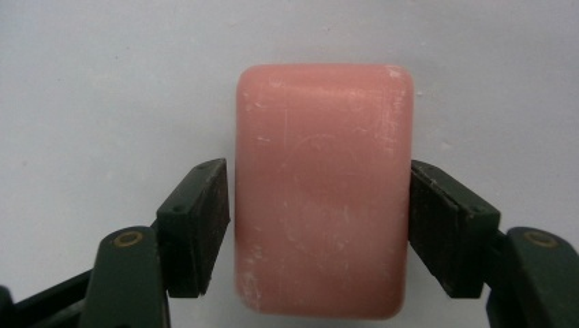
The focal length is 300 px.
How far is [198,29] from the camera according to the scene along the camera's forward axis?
0.368 feet

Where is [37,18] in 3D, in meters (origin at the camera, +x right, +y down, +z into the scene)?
(-0.101, -0.058, 0.119)

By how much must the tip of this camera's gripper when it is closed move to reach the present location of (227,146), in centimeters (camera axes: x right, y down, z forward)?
(-3.2, -1.3, 0.1)

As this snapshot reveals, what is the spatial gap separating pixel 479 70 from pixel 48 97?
0.17 m

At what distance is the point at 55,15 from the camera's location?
0.386 ft

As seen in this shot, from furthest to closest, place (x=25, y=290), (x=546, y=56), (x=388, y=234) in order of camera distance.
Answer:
(x=25, y=290) > (x=546, y=56) > (x=388, y=234)

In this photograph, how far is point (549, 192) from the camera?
10.4 cm

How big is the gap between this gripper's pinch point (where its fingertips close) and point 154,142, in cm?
6.3

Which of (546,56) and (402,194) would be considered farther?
(546,56)

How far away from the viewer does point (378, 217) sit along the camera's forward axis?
7.4cm

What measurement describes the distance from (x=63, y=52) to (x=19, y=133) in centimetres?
3.8

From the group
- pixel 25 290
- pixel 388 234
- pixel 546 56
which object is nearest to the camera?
pixel 388 234

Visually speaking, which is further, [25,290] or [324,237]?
[25,290]

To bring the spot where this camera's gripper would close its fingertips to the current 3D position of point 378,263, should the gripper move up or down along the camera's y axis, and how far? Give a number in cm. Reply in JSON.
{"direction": "down", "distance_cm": 1.9}

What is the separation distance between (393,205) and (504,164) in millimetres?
60

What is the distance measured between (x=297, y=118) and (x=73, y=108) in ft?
0.33

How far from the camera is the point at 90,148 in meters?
0.12

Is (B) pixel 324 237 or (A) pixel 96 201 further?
(A) pixel 96 201

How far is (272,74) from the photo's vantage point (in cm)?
7.5

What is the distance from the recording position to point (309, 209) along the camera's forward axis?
0.07 metres

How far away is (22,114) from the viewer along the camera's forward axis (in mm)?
121

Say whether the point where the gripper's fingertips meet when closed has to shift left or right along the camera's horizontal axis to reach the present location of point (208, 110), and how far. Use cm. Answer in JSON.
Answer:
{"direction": "left", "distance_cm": 4.0}

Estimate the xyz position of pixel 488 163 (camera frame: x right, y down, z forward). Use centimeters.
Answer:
(7.1, 0.0, 10.5)

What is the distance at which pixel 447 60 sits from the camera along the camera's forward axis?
0.343 feet

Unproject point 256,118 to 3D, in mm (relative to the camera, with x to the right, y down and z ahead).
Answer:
(-8, -11, 75)

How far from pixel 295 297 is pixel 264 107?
0.05 meters

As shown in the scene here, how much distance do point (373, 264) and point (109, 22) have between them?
0.423 feet
